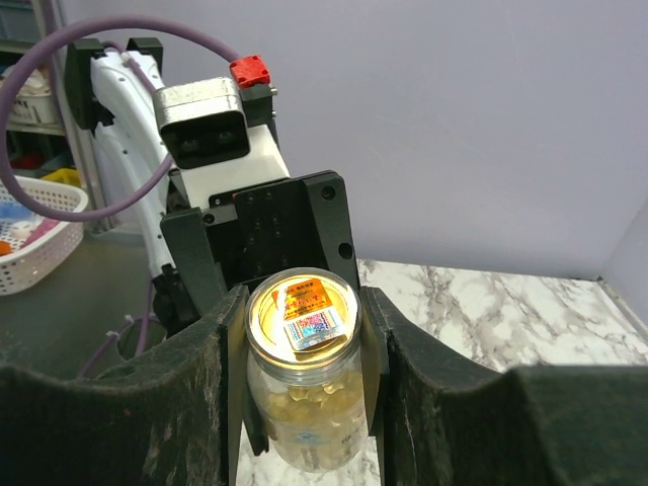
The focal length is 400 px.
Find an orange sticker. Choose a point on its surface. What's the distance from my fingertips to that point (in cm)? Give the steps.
Where the fingertips would meet: at (307, 294), depth ~ 14.9 cm
Orange sticker: at (307, 298), depth ~ 13.8 cm
Forward = object depth - fingertip depth = 13.8 - 14.9 = -1.1 cm
Right of the fingertips ~ 0.0 cm
Down from the fingertips ~ 0.0 cm
Straight-line distance = sqrt(forward**2 + right**2 + down**2) = sqrt((-1.1)**2 + 0.0**2 + 0.0**2) = 1.1 cm
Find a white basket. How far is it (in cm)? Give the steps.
Pixel: (32, 108)
Opposite edges: (32, 95), (32, 124)
Size in the image = 124 - 95 = 29 px
Actual size ~ 14.7 cm
Distance = focal length * actual size / size in the image = 400 * 14.7 / 29 = 202.8 cm
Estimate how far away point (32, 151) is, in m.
2.46
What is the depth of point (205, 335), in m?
0.10
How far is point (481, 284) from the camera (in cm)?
76.4
